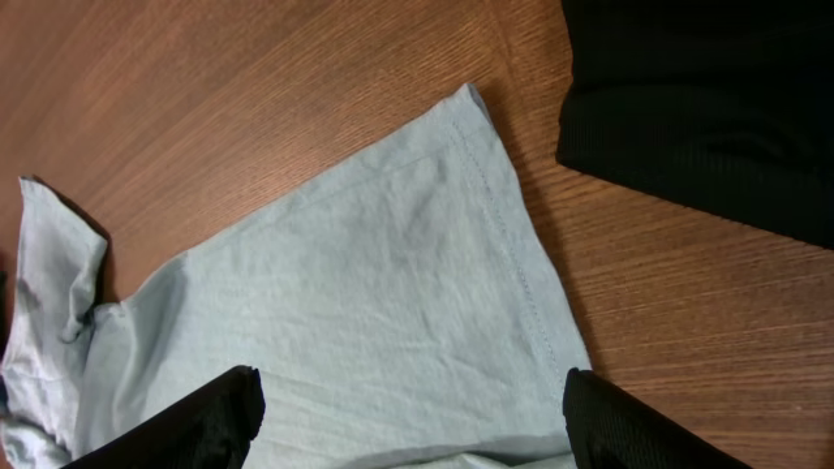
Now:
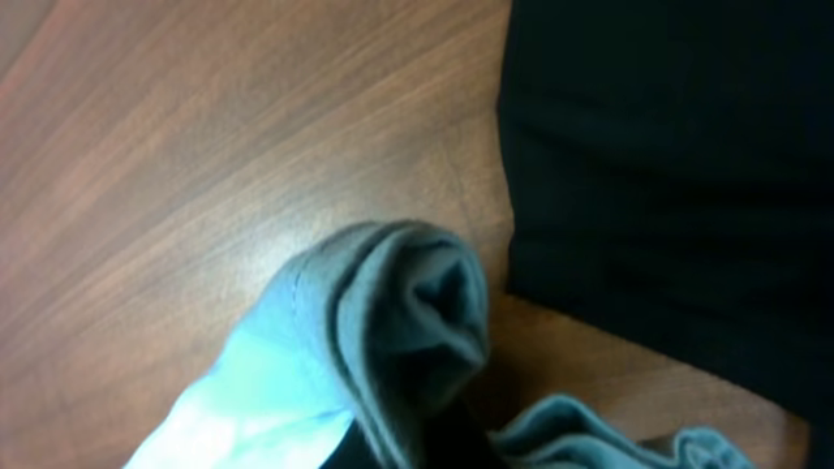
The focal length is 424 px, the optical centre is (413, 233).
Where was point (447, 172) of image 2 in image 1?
[493, 33]
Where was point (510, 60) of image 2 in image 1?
out of view
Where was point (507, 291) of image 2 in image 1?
[557, 160]
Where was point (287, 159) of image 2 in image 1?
[314, 38]
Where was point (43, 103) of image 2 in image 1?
[58, 5]
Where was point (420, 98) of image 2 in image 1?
out of view
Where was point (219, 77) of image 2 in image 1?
out of view
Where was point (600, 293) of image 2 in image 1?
[665, 153]
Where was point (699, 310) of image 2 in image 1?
[786, 163]
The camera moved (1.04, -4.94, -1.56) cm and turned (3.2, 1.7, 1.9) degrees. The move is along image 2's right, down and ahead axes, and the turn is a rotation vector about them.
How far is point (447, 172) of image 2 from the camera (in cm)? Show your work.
Same point in image 1: (493, 33)
Lens distortion: small
With the camera's turn undone = (493, 33) rotated by (-3.2, -1.7, -1.9) degrees = (472, 60)
Shift in y = 60 − 172 = -112 px
Pixels from centre = 60 − 233 = -173 px
Depth = (focal length × move down − pixels from centre × move ahead) / shift = (424 × (-4.94) − (-173) × (-1.56)) / (-112) = (-2094.56 − 269.88) / (-112) = -2364.44 / (-112) = 21.1 cm
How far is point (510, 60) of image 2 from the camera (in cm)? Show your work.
Same point in image 1: out of view, so can't triangulate
Depth by eye ≈ 19.0 cm
